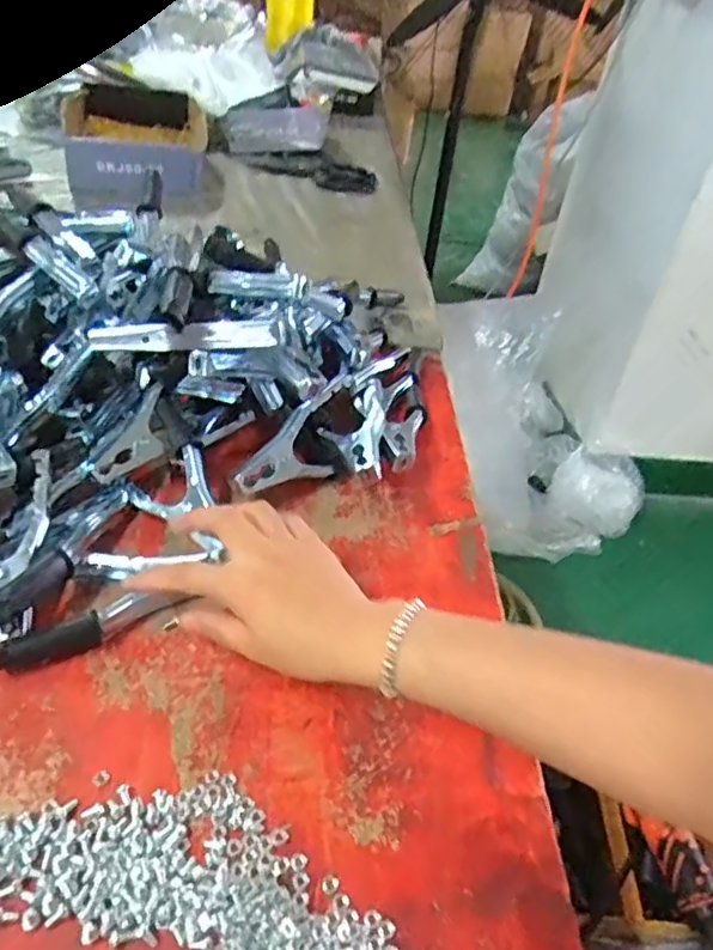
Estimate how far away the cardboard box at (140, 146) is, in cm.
109.8
